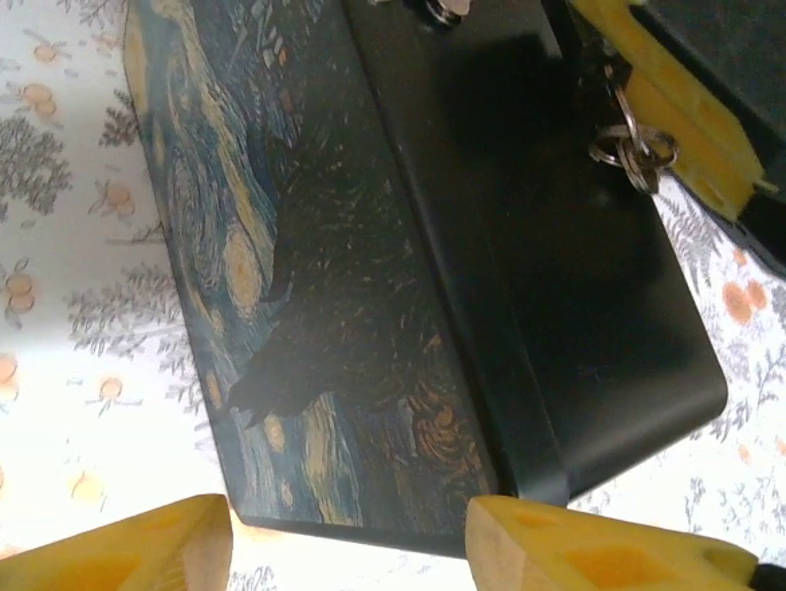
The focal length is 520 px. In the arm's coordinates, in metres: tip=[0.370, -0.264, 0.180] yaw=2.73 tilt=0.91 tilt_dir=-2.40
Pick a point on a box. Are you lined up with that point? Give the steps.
Box: at (330, 269)
Where the gripper would land, going straight down: (201, 517)
Error right in the image ≈ 0.000 m
Error up in the image ≈ 0.057 m
Image right, in the arm's axes = (cos(yaw), sin(yaw)) = (cos(2.73), sin(2.73)) = (-0.916, 0.400)
Image up, in the arm's axes = (-sin(yaw), cos(yaw)) = (-0.400, -0.916)
Move = error right * image right + error up * image up = 0.000 * (-0.916, 0.400) + 0.057 * (-0.400, -0.916) = (-0.023, -0.052) m
Target = tip + move = (0.370, -0.264) + (-0.023, -0.052) = (0.347, -0.316) m
Length of the move = sqrt((-0.023)^2 + (-0.052)^2) = 0.057 m
Lined up (within 0.02 m)? 0.057 >= 0.02, so no
